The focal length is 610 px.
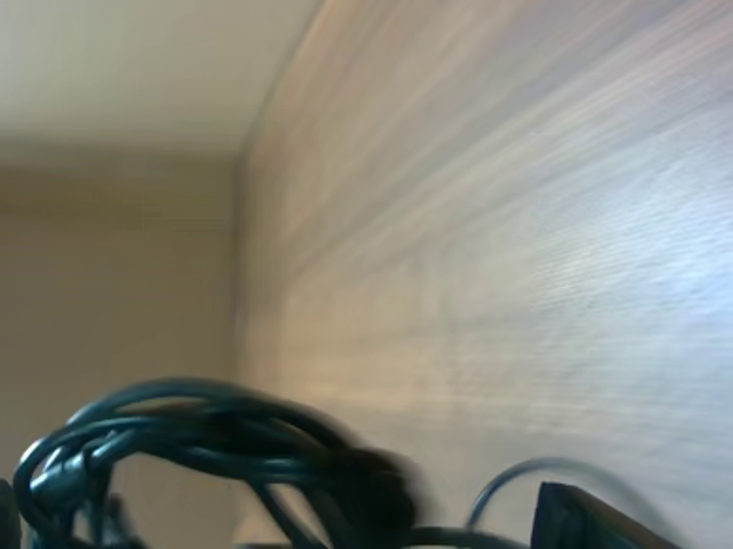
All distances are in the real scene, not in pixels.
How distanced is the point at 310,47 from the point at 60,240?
0.512 metres

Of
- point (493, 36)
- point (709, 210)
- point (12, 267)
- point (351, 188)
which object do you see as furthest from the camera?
point (12, 267)

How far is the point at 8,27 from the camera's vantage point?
1.958ft

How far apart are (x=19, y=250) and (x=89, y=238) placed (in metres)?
0.103

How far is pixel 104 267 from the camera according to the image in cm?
89.4

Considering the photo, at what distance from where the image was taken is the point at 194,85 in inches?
29.03

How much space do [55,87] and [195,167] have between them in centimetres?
27.2

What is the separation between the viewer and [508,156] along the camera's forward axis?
1.032ft

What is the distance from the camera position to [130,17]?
60.1 centimetres

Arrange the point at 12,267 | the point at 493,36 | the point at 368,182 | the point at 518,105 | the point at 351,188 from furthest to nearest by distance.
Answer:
1. the point at 12,267
2. the point at 351,188
3. the point at 368,182
4. the point at 493,36
5. the point at 518,105

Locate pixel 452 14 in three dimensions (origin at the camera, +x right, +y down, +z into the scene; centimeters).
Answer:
(4.9, -15.3, 37.0)

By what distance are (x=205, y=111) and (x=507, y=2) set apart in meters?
0.568

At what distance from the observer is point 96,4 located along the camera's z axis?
577mm

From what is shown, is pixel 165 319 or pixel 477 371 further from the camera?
pixel 165 319

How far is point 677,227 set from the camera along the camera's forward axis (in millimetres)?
225

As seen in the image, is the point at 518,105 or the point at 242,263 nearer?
the point at 518,105

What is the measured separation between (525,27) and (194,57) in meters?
0.480

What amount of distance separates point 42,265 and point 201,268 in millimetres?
241

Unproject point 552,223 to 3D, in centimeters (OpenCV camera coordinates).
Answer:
(8.1, -2.2, 28.4)

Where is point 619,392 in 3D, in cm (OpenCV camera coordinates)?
(9.5, 4.5, 24.4)

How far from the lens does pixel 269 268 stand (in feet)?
2.491

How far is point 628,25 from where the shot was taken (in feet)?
0.818
